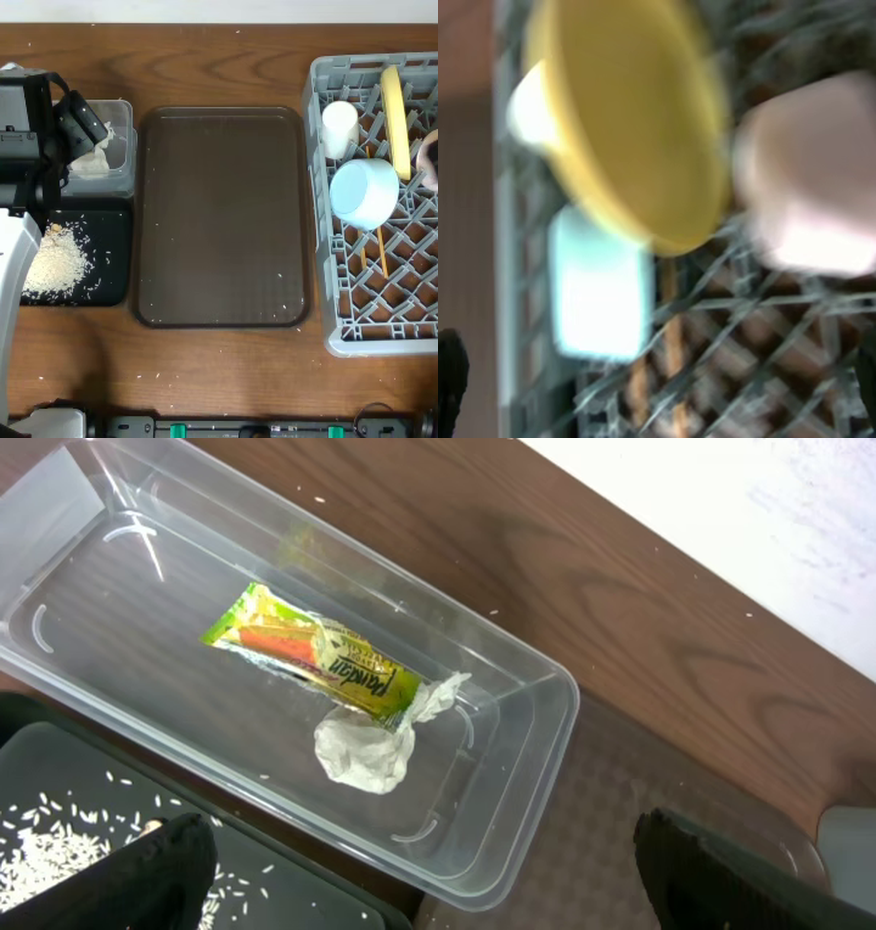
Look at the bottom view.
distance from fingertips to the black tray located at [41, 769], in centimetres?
approx 27.5 cm
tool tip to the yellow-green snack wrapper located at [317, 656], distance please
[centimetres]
Distance is 21.6 cm.
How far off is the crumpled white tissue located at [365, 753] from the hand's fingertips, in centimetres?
Close to 19.3 cm.
